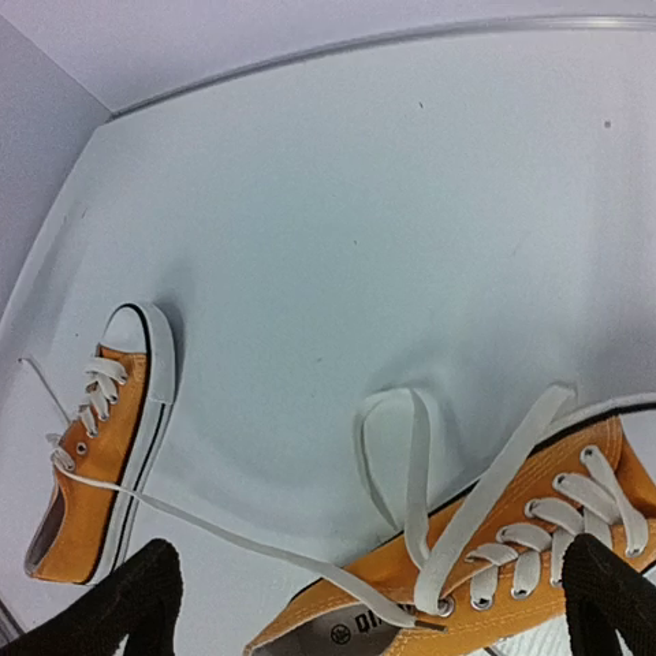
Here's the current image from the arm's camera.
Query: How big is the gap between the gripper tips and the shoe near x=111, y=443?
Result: 0.31 m
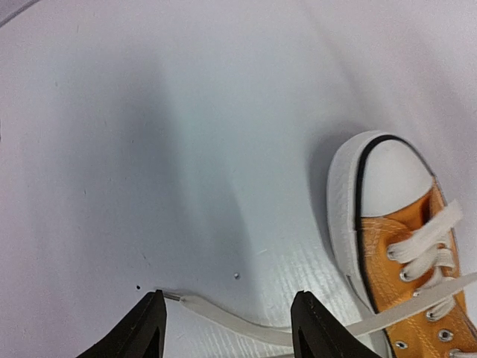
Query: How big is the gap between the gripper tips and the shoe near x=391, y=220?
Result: 0.09 m
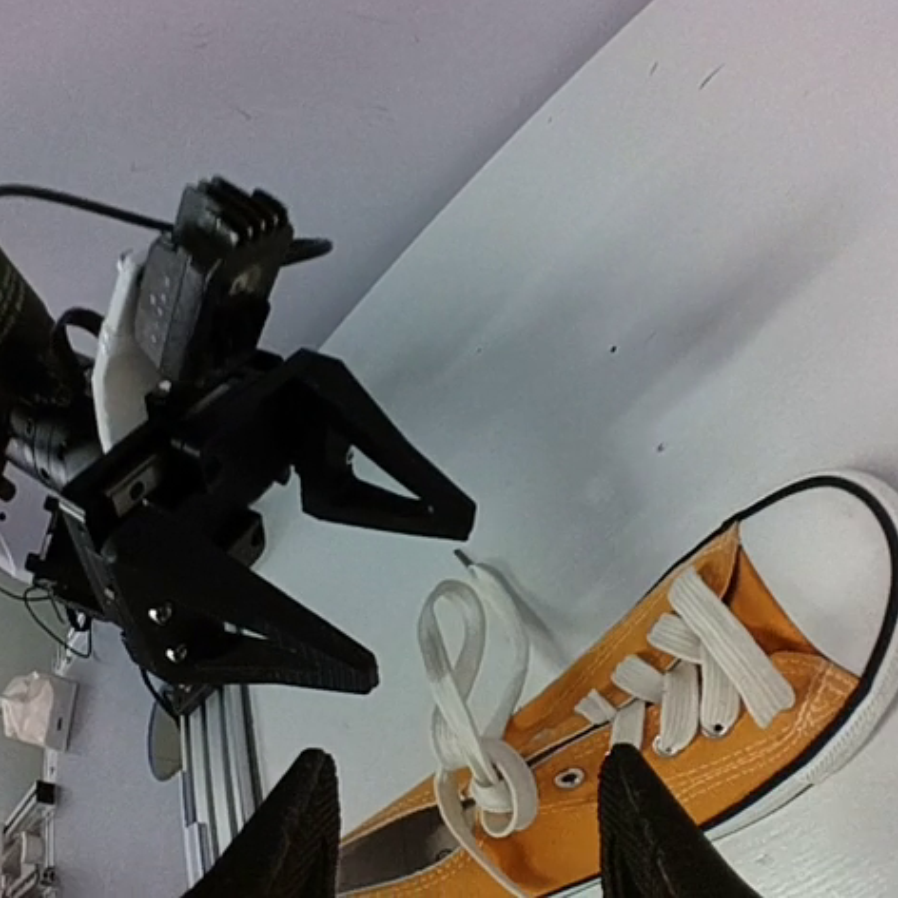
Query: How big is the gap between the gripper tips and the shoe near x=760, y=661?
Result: 0.10 m
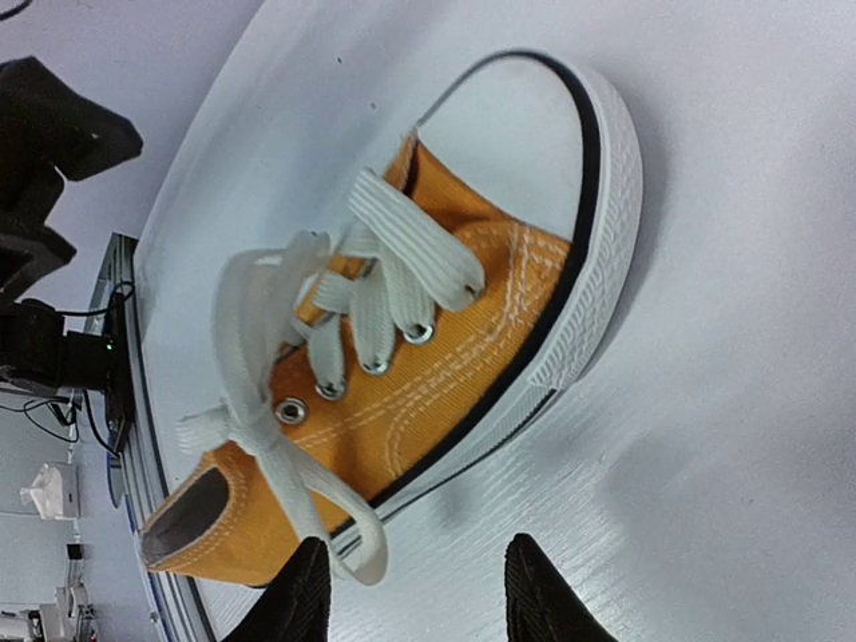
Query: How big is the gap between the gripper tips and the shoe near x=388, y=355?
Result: 0.05 m
